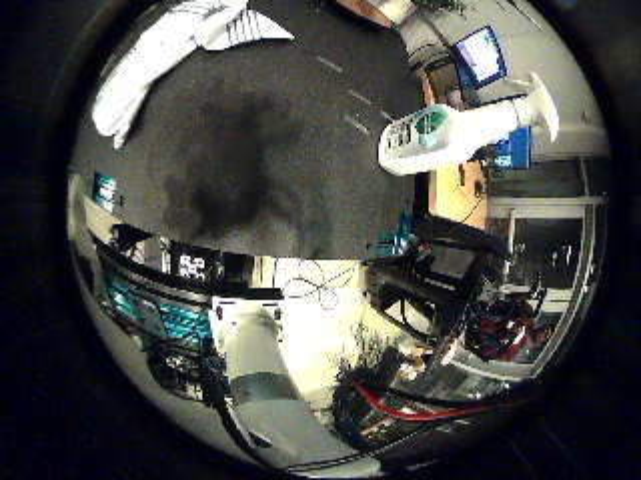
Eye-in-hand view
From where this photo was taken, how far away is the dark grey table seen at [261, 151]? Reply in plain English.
Measured from the camera, the dark grey table seen at [261, 151] is 157 millimetres away.
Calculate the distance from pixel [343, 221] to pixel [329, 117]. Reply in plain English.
The direct distance between pixel [343, 221] and pixel [329, 117] works out to 155 millimetres.
